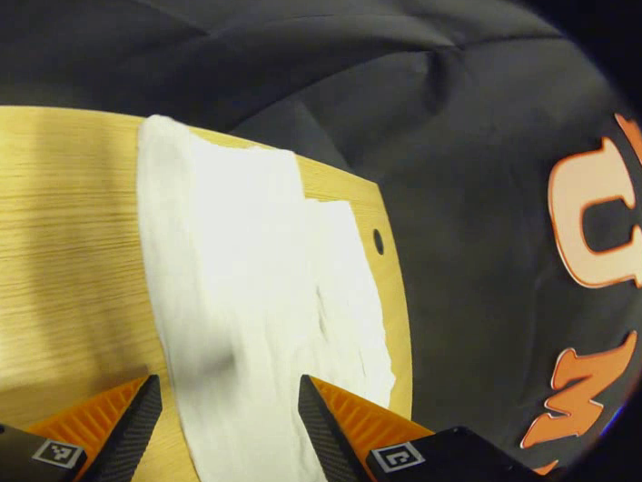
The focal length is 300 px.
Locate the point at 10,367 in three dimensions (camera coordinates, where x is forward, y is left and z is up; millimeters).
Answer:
(60, 133, -66)

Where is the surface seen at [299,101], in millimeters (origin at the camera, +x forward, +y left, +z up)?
(559, 24, 337)

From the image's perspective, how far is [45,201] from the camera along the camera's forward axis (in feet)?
0.326

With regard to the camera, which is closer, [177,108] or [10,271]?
[10,271]

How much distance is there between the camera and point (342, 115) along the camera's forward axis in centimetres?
59.1

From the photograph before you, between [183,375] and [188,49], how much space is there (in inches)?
22.06

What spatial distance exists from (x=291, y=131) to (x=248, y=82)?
0.161m

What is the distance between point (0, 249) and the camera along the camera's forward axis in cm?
7.2

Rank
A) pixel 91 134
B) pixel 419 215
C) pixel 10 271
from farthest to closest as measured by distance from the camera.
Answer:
pixel 419 215, pixel 91 134, pixel 10 271

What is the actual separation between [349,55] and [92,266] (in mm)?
588

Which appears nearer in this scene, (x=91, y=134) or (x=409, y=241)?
(x=91, y=134)

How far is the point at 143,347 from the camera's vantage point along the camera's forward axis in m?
0.128

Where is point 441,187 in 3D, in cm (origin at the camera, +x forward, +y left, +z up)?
(63.0, -29.0, 13.9)

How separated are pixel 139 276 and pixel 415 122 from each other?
0.642 m

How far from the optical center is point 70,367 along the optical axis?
0.088 meters

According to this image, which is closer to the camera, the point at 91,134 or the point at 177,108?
the point at 91,134

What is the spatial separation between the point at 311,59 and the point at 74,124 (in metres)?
0.490

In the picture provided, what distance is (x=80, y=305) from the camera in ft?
0.344

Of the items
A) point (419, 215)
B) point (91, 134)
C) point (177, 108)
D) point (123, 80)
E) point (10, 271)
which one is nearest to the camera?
point (10, 271)

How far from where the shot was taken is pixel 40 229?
0.309ft

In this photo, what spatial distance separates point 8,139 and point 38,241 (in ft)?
0.249

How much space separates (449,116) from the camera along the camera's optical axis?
1.808ft

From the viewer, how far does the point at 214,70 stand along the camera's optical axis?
0.442 metres
